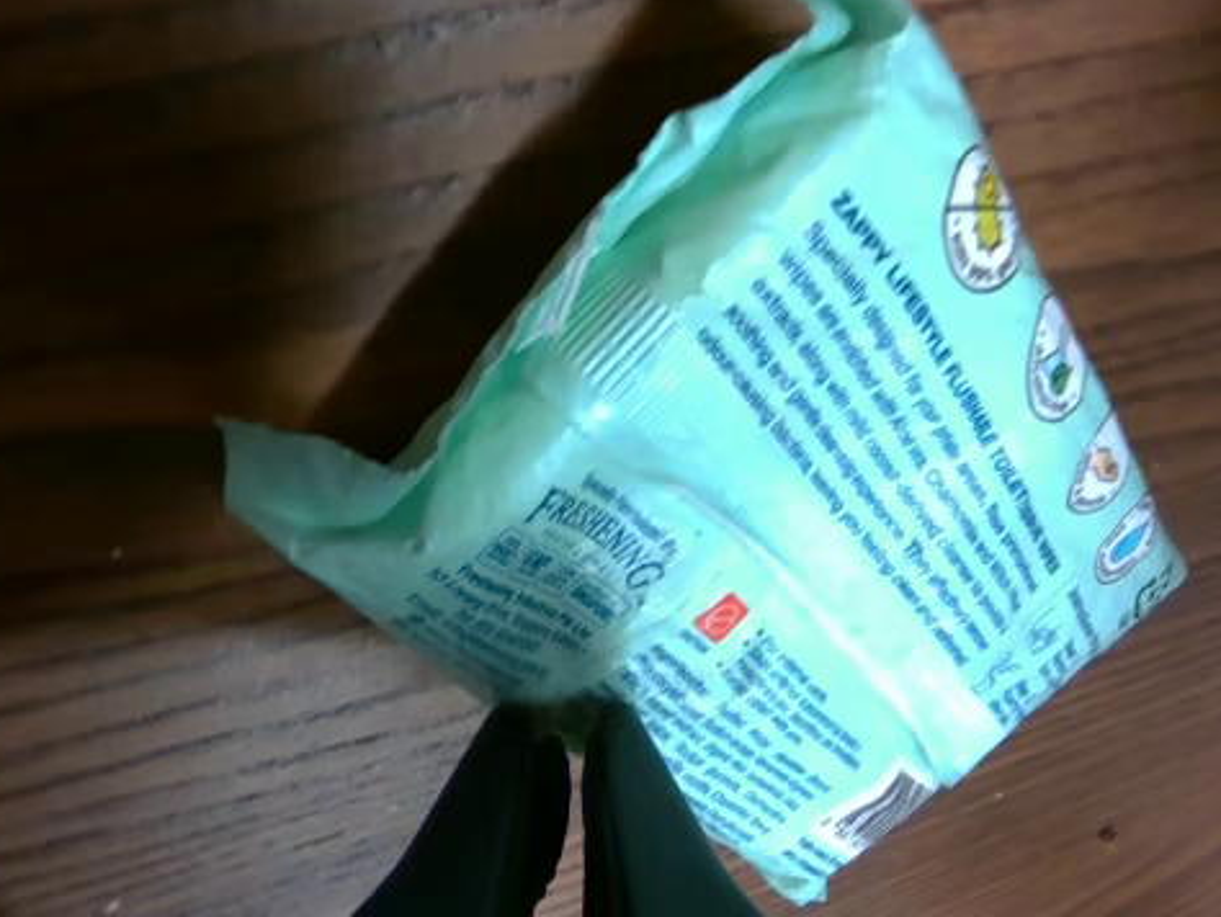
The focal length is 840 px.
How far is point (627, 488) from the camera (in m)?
0.075
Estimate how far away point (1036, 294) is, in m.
0.083
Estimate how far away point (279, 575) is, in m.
0.095
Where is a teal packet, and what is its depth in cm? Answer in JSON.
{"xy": [761, 508], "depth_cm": 8.2}
